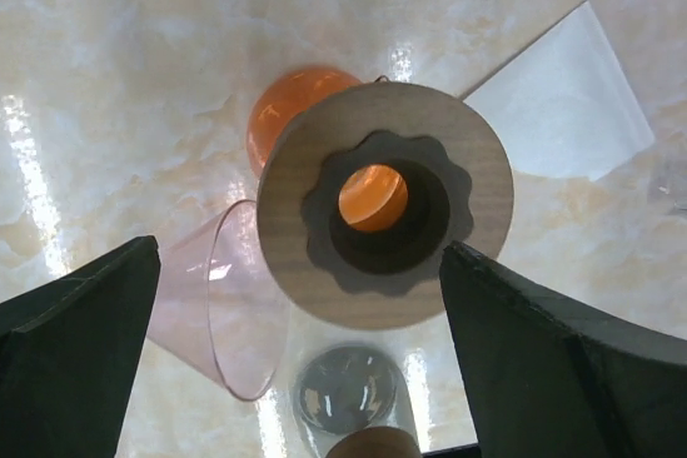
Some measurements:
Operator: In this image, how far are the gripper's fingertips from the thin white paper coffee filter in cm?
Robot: 26.6
